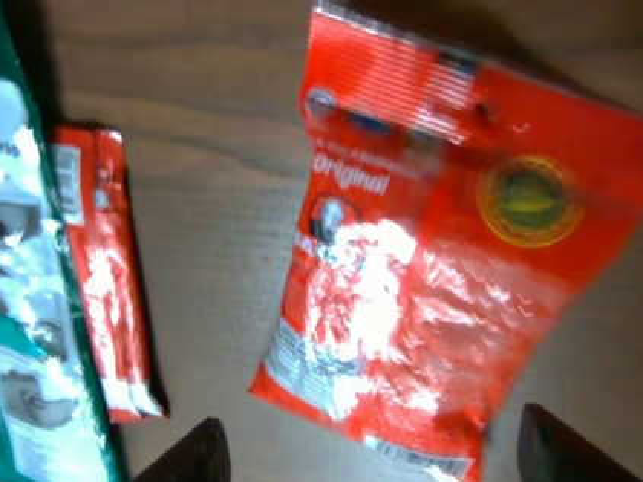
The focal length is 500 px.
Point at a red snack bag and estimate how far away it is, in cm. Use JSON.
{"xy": [483, 185], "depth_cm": 14.8}
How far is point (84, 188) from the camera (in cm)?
20.6
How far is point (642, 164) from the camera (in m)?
0.148
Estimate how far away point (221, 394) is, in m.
0.249
